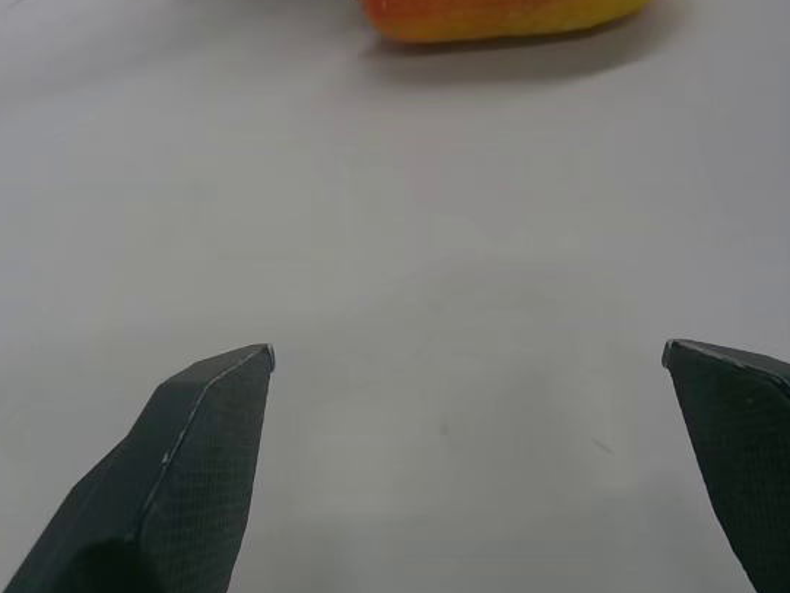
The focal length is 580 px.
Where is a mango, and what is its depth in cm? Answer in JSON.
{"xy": [514, 2], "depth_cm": 19.0}
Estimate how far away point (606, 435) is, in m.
0.120
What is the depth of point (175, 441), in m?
0.064
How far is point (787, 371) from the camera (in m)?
0.076
